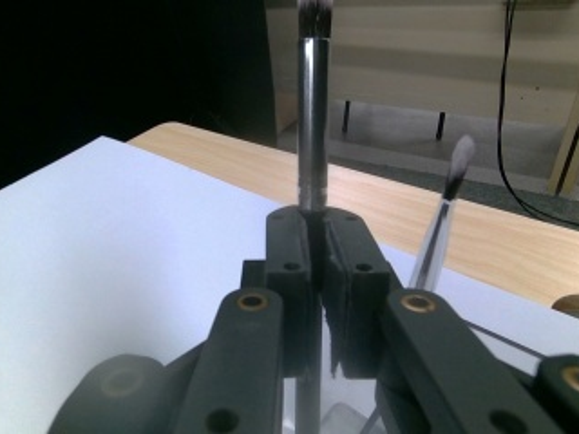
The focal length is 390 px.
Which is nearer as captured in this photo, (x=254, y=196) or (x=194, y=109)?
(x=254, y=196)

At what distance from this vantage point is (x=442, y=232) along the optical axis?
0.358ft

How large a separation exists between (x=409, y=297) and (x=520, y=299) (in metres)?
0.20

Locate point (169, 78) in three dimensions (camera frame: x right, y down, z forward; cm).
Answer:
(-40.3, -46.4, 130.0)

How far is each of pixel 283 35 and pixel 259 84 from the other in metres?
0.38

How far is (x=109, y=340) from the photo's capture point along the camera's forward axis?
252mm

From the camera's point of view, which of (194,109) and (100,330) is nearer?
(100,330)

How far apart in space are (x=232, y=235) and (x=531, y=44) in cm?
116.4

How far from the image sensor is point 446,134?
1.73m

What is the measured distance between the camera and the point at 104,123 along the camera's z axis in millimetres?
1134

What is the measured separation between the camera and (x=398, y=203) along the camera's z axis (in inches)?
14.00

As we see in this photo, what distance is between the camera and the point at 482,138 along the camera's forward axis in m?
1.66

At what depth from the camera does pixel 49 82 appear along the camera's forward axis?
977 mm

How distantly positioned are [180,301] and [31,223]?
0.21 meters

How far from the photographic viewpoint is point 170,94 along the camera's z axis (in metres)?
1.32

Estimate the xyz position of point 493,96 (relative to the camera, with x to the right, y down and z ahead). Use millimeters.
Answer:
(626, -371, 1224)

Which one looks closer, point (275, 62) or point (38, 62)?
point (38, 62)
